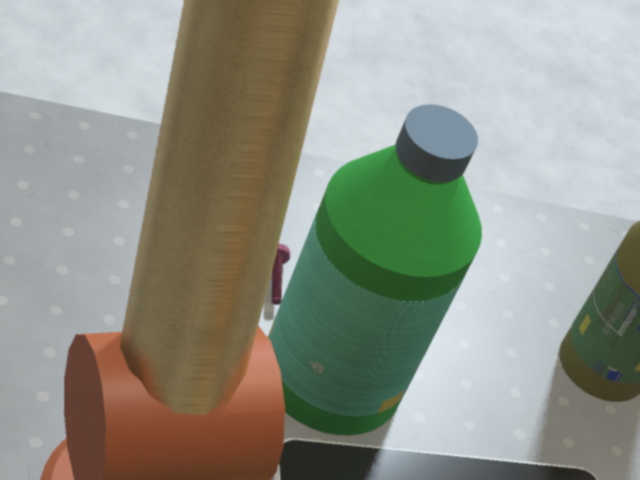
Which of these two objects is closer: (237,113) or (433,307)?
(237,113)

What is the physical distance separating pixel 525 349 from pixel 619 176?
137.8 cm

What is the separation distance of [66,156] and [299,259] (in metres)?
0.160

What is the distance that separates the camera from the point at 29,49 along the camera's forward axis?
6.548 feet

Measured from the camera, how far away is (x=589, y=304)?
2.537ft

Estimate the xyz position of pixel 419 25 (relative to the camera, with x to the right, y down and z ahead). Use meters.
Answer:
(0.135, -0.292, 2.237)

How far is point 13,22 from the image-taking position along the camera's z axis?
6.629 feet

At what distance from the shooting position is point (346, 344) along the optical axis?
27.04 inches

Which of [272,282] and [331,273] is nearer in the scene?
[331,273]

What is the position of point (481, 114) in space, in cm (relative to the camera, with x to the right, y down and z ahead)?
(21.1, -16.4, 214.6)

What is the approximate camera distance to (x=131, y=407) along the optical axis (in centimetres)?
56.5

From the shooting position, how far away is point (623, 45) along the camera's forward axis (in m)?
2.334

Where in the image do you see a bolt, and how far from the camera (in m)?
[278,272], 0.775 m

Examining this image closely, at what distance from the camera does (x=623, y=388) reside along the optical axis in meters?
0.782

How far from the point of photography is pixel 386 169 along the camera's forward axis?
651 mm

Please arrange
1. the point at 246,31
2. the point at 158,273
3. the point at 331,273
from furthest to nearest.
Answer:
the point at 331,273, the point at 158,273, the point at 246,31

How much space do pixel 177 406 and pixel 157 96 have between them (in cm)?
145.9

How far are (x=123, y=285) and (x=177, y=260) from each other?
22.6 centimetres
